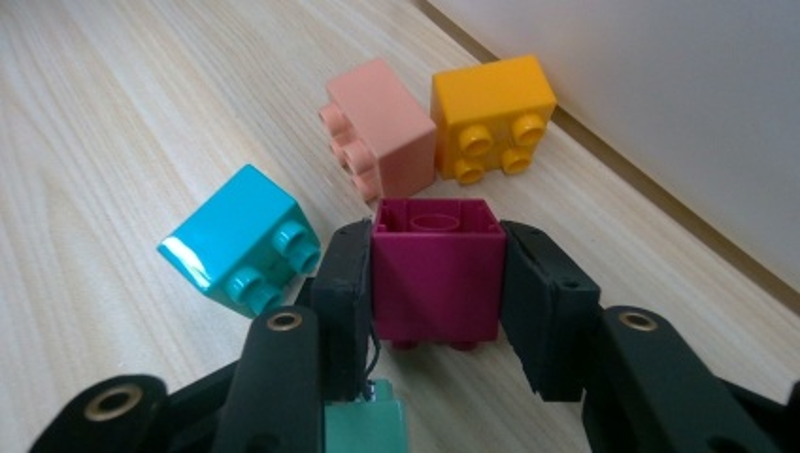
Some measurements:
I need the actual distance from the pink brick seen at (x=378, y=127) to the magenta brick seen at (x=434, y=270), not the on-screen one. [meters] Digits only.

0.045

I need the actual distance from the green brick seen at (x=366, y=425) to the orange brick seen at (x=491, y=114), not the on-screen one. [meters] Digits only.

0.083

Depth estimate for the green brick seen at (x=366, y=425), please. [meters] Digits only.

0.074

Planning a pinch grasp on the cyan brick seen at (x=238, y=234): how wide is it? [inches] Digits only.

1.2

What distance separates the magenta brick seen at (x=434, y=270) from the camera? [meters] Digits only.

0.091

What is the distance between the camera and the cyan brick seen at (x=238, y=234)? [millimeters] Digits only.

102

